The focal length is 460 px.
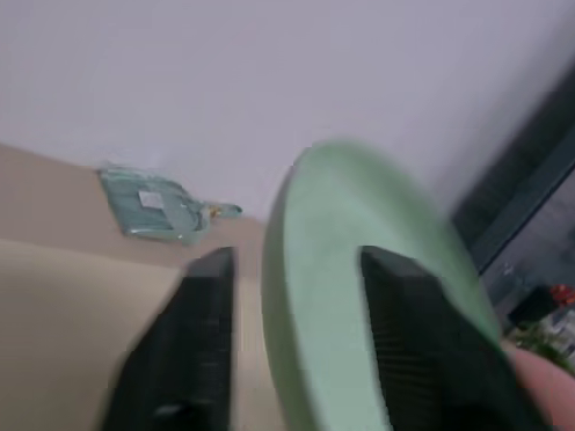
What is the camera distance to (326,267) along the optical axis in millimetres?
193

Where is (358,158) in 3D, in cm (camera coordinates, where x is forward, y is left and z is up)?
(24.2, -3.7, 3.0)

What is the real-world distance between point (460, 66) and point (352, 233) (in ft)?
2.353

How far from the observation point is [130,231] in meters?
0.516

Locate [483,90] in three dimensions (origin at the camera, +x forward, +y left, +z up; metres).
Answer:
(0.890, -0.368, 0.235)

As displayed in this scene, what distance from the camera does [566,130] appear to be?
3.499ft

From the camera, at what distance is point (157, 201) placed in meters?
0.590

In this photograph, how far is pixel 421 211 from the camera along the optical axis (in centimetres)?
26.9

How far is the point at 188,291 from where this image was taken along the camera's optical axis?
78mm

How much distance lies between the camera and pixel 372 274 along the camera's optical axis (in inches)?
3.73

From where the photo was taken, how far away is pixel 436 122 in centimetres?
88.5

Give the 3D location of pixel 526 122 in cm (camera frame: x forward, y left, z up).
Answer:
(100.4, -50.5, 19.8)

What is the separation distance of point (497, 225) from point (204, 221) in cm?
66.2

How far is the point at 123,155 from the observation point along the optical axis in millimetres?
614
